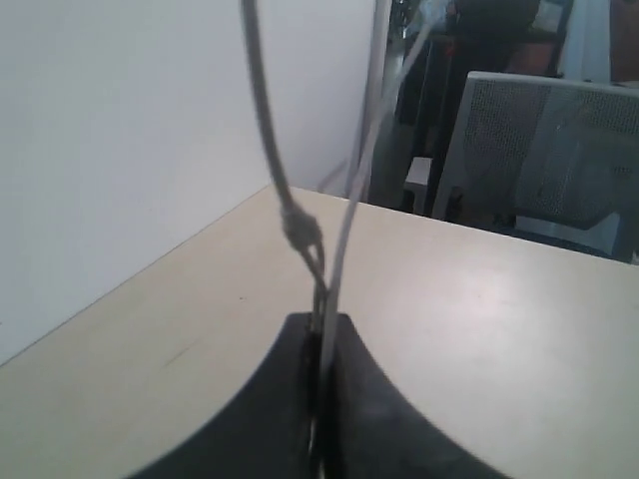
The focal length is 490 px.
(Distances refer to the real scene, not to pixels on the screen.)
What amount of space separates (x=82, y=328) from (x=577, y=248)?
1.180 metres

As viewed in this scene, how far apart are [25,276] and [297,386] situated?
1.628 ft

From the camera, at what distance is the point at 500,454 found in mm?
429

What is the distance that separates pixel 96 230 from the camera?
1.830 ft

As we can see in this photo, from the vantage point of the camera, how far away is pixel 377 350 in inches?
21.12

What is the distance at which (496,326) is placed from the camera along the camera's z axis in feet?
1.921

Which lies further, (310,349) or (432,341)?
(432,341)

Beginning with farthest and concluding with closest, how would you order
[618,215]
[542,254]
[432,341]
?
[618,215]
[542,254]
[432,341]

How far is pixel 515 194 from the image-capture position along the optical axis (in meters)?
1.322

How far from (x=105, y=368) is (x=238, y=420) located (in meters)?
0.479

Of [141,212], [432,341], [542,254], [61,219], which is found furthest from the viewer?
[542,254]

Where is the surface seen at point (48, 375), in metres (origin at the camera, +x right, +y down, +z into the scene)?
(-0.259, 0.153, 0.478)

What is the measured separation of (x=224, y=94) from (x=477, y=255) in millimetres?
444

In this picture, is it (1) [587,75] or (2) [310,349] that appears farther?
(1) [587,75]

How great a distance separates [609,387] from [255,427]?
1.823 feet

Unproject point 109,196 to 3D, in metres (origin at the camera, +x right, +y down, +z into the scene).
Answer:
(-0.236, -0.024, 0.562)

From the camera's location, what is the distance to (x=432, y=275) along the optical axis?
0.678 metres

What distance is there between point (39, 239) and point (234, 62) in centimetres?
37.1

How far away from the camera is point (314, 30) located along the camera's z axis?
0.936m

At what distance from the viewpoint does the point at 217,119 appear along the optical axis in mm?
718

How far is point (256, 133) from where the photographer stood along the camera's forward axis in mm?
835

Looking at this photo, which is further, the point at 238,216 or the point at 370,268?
the point at 238,216

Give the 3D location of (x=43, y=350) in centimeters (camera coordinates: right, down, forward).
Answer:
(-28.0, 13.6, 50.7)
